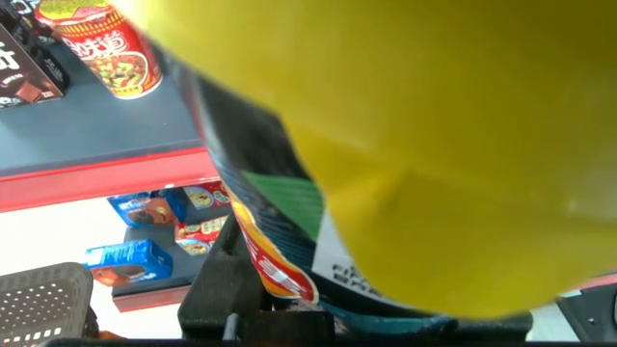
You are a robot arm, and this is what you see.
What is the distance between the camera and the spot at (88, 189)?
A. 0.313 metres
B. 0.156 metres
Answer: A
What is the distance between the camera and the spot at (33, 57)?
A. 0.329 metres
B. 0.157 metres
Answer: A
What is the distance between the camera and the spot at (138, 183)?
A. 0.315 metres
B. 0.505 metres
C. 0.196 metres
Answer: A
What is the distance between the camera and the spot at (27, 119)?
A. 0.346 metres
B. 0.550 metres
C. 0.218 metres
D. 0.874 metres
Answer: A
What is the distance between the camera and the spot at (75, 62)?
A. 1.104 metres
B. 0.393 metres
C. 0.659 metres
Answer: B
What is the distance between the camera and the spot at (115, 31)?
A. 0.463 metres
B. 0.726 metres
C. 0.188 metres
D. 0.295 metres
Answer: D
